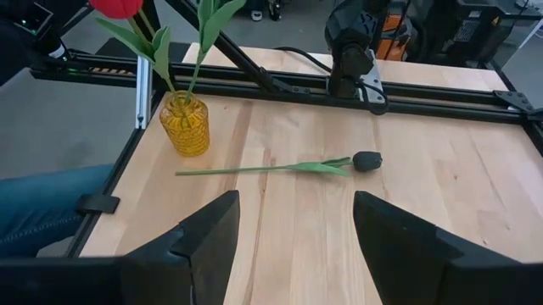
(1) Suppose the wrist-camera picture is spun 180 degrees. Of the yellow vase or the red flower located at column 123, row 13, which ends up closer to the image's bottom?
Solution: the red flower
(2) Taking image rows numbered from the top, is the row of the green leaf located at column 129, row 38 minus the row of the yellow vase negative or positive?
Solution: negative
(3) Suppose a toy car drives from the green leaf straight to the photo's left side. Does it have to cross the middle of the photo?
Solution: no
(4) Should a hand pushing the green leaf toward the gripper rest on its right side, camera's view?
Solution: no
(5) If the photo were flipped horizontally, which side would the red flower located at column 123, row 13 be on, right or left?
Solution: right
